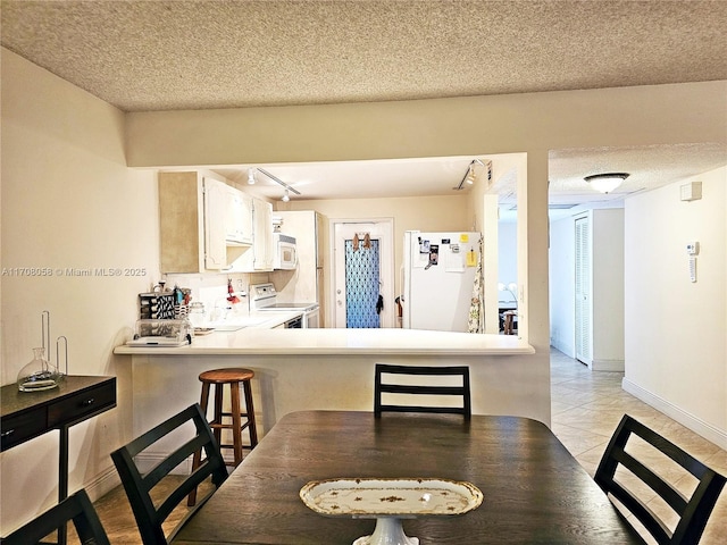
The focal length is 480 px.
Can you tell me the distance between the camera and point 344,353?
116 inches

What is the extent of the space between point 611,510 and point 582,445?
8.43 feet

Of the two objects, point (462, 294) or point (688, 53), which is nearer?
point (688, 53)

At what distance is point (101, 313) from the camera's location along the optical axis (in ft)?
9.32

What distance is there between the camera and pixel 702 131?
2.66 metres

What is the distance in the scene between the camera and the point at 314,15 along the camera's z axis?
1.90m

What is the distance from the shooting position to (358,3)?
1832 mm

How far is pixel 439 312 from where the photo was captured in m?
4.57

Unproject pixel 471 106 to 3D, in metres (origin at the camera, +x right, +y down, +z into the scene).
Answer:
(0.64, -0.98, 2.83)

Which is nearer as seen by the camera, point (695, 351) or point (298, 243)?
point (695, 351)

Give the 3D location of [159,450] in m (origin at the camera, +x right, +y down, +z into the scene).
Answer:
(-1.36, 1.19, 3.20)

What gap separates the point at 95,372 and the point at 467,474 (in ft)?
7.61

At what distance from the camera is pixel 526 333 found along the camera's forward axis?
2893 millimetres

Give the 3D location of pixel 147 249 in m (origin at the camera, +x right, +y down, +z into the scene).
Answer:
(-1.51, -0.16, 3.34)

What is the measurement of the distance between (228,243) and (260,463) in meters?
2.78

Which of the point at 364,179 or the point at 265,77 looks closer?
the point at 265,77

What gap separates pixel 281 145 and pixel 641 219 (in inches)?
143

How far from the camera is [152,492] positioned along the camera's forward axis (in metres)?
2.91

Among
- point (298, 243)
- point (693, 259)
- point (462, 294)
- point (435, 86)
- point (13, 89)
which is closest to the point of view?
point (13, 89)

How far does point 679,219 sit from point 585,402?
6.25 ft

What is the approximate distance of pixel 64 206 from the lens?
2529 millimetres

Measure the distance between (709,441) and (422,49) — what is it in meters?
3.54

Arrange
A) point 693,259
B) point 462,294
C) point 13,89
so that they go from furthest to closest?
point 462,294 > point 693,259 > point 13,89
